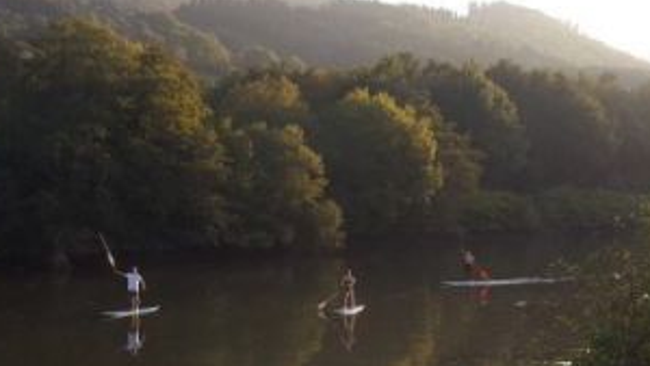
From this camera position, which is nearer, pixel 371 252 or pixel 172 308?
pixel 172 308

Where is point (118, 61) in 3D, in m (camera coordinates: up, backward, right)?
(5.15, -47.22, -8.82)

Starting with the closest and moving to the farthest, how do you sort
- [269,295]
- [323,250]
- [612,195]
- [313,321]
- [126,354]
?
1. [126,354]
2. [313,321]
3. [269,295]
4. [323,250]
5. [612,195]

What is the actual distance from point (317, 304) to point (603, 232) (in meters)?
37.6

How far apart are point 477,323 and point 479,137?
47.2 metres

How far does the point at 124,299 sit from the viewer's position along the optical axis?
33860 millimetres

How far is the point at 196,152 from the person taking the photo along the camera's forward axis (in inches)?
1865

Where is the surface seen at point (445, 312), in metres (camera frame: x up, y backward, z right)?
(-3.71, -31.34, 3.43)

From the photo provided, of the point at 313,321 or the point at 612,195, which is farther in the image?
the point at 612,195

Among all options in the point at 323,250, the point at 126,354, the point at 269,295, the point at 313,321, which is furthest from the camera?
the point at 323,250

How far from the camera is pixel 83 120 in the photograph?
45.8 meters

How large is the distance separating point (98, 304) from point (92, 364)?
1030 cm

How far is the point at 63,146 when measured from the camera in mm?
44723

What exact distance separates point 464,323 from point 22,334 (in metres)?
11.3

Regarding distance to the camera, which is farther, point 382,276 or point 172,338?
point 382,276

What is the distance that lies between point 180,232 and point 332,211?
807cm

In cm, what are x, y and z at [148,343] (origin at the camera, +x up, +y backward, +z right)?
(-371, -2532, -409)

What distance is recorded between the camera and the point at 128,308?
3143cm

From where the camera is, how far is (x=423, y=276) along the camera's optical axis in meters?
42.7

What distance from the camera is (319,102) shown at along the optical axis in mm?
69104

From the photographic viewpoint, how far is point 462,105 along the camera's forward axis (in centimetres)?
7667

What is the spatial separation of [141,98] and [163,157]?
2.94m

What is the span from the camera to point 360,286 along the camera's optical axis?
38969 mm
